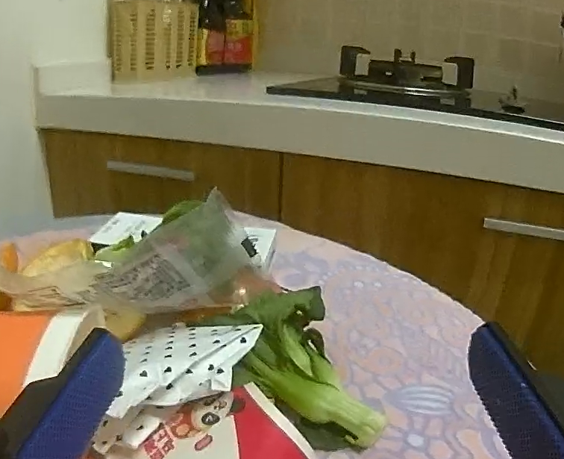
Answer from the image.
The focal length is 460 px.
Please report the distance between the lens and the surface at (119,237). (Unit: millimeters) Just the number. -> 317
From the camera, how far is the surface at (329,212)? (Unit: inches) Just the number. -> 20.0
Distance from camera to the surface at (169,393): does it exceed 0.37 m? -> no
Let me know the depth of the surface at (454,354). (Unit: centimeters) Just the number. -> 26.7
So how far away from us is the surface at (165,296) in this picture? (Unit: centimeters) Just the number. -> 22.1
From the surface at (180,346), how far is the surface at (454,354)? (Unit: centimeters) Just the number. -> 16.9
